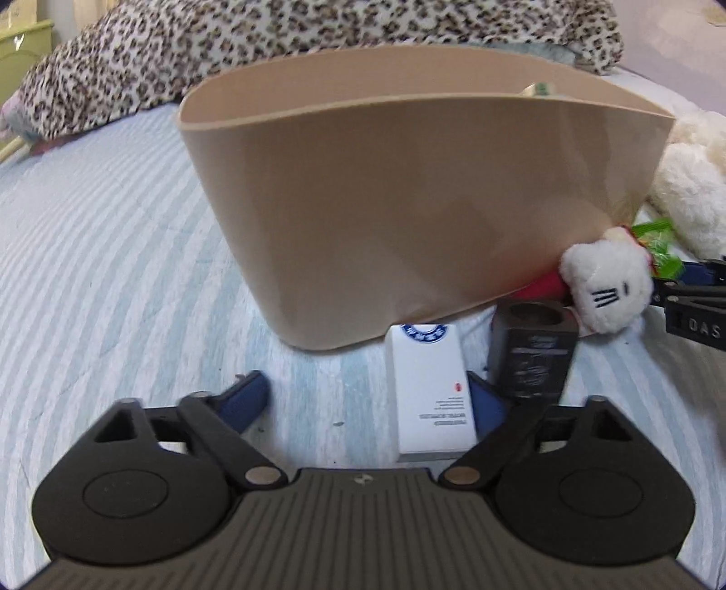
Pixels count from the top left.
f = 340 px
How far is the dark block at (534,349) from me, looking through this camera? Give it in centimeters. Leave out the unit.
11.3
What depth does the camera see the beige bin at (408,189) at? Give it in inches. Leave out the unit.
4.0
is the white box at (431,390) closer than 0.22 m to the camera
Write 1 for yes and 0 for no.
1
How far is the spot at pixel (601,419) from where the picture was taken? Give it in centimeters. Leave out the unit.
7.6
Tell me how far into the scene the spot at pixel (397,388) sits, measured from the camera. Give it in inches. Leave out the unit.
5.2
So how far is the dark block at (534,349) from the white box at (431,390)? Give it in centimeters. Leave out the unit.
4.4
